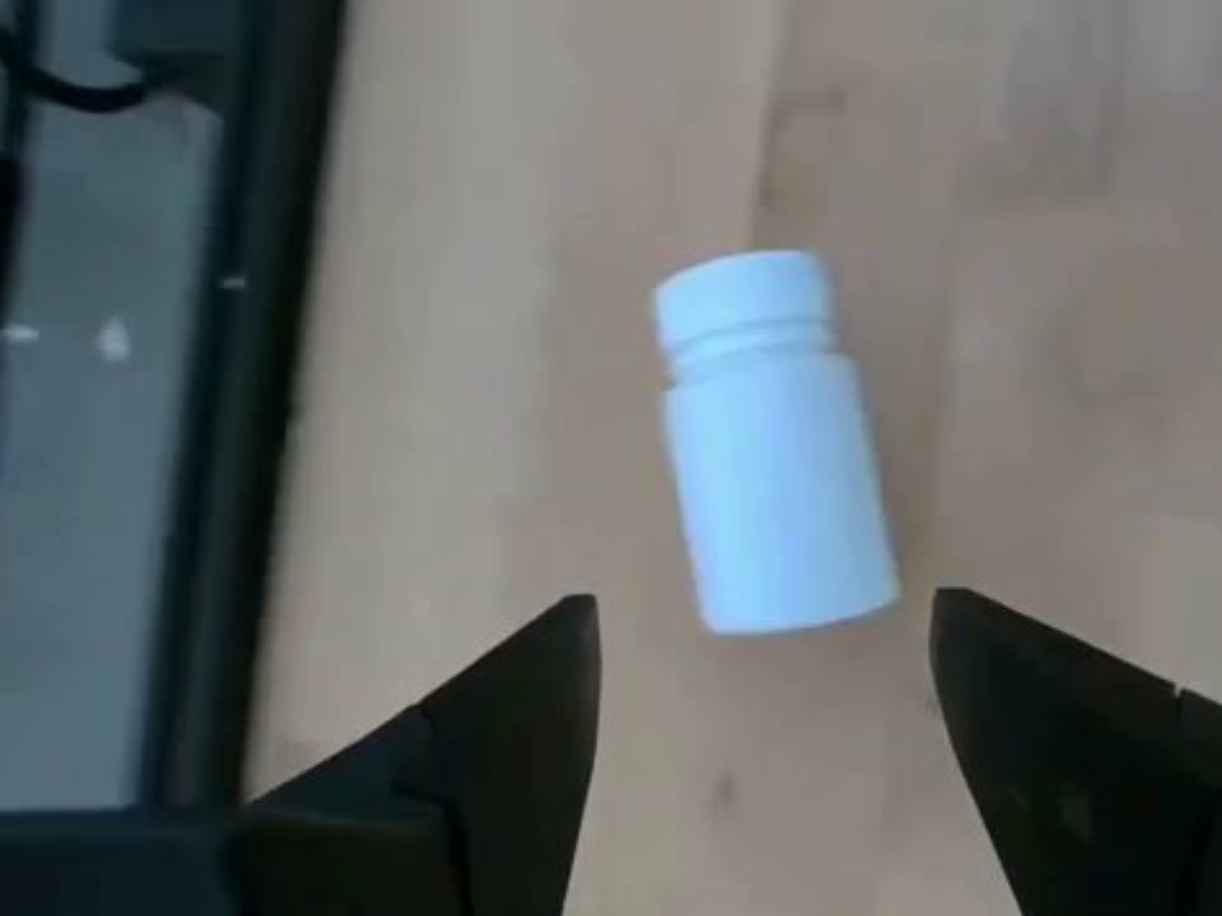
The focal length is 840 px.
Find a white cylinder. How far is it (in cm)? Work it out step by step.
Location: (765, 410)
Endpoints: (731, 259), (805, 625)
Span in pixels = √((805 - 731)² + (625 - 259)²) = 373 px
True span ≈ 7.1 cm
Distance = focal length × true span / span in pixels = 840 × 7.1 / 373 = 16.0 cm
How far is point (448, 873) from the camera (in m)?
0.057
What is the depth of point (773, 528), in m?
0.155
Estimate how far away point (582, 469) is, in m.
0.198
